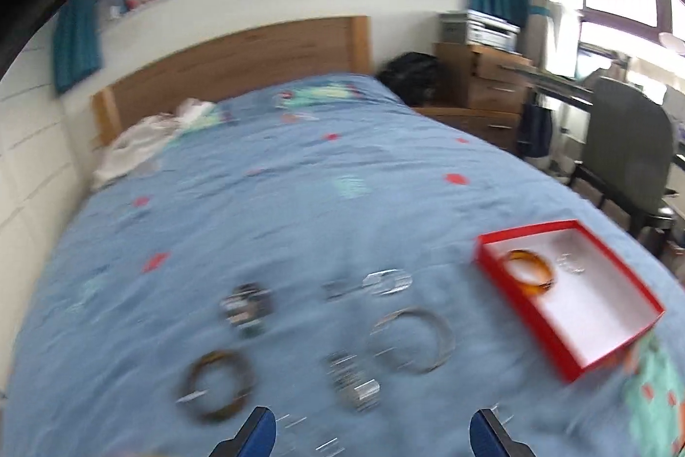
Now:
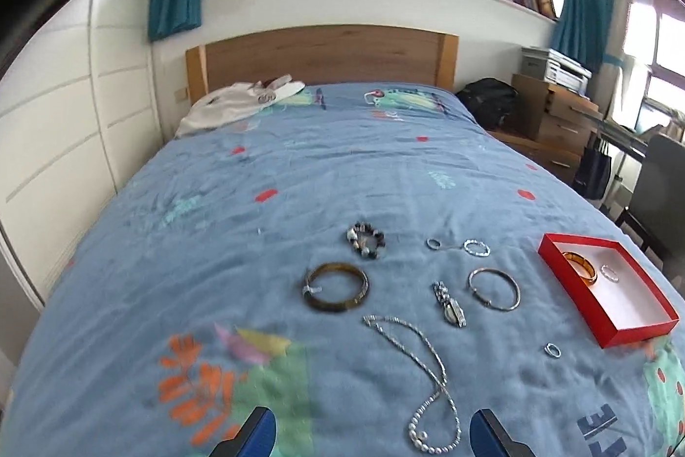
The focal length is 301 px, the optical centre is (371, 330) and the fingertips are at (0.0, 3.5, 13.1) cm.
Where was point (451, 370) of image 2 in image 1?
out of view
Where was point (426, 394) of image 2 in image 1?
out of view
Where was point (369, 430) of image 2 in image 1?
out of view
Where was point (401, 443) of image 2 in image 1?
out of view
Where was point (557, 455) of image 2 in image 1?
out of view
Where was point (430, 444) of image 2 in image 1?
out of view
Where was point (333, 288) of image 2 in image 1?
[213, 389]
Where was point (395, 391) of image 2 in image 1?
out of view
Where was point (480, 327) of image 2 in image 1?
[392, 408]
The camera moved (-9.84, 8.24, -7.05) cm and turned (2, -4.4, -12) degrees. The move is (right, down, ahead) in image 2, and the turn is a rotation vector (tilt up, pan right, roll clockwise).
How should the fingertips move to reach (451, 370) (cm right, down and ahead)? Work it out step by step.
Same point in image 1: out of view, so can't triangulate
Estimated depth ≈ 28.7 cm
Right of the camera ≈ 7.8 cm
Down from the camera ≈ 3.9 cm
Offset = (right, down, depth) - fingertips = (7.8, 3.9, 28.7) - (0.0, 3.5, 13.1) = (7.8, 0.4, 15.6) cm
Is that point where the fingertips would close? no
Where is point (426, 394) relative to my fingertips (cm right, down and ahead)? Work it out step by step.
Same point in image 1: out of view, so can't triangulate
Estimated depth ≈ 27.0 cm
Right of the camera ≈ 5.1 cm
Down from the camera ≈ 5.9 cm
Offset = (right, down, depth) - fingertips = (5.1, 5.9, 27.0) - (0.0, 3.5, 13.1) = (5.1, 2.4, 13.9) cm
Is that point where the fingertips would close? no
